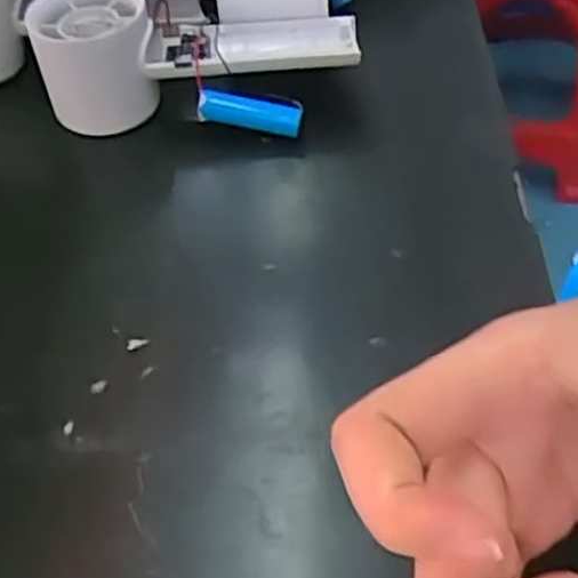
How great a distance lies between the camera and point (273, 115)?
400 millimetres

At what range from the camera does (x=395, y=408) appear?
176mm

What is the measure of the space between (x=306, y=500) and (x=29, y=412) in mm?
110

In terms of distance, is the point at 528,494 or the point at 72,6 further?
the point at 72,6

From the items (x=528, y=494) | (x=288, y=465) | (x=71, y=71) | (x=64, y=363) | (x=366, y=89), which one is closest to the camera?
(x=528, y=494)

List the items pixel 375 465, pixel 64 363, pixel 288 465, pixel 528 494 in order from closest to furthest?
pixel 375 465 < pixel 528 494 < pixel 288 465 < pixel 64 363

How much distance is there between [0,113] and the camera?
436 mm

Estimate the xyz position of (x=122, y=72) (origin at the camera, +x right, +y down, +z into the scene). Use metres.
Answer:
(-0.079, -0.102, 0.387)

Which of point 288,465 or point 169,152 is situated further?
point 169,152

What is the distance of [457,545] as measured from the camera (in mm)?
159

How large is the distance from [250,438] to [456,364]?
12.6 centimetres

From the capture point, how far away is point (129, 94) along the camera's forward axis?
39.6 cm

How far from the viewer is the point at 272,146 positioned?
0.406 metres

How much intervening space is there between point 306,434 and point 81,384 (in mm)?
88

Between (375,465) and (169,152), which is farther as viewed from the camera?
(169,152)

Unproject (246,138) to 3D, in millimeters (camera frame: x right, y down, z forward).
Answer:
(-21, -74, 402)

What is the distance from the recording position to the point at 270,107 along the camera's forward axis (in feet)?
1.307

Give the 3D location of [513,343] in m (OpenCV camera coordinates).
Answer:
(0.050, 0.012, 0.186)

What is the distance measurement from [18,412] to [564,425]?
0.197 m

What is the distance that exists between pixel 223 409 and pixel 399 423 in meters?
0.135

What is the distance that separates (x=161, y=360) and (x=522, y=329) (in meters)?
0.162

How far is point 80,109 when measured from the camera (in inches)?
15.81

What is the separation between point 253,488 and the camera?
27.8cm
